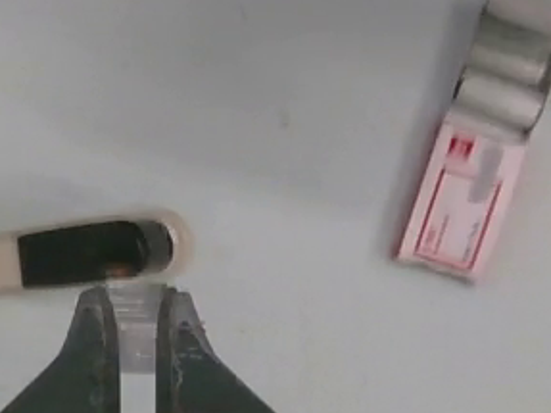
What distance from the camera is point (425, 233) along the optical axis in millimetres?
355

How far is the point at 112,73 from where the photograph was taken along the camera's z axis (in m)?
0.372

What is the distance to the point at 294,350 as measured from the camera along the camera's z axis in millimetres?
366

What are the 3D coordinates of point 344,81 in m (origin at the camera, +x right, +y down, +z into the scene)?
(0.031, -0.059, 0.367)

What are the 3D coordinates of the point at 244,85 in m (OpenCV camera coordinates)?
(-0.016, -0.059, 0.369)

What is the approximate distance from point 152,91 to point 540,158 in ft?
0.601

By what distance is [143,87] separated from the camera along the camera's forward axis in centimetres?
37.1

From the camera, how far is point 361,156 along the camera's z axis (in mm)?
366

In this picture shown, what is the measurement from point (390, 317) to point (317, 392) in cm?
5.0

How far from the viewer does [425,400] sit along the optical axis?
363 mm

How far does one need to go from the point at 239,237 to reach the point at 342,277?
53 mm

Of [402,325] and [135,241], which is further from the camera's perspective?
[402,325]

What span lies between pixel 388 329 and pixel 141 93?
165 mm

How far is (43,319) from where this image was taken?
0.374 m

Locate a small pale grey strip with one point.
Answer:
[141, 325]

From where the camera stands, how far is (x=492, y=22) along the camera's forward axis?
359 mm
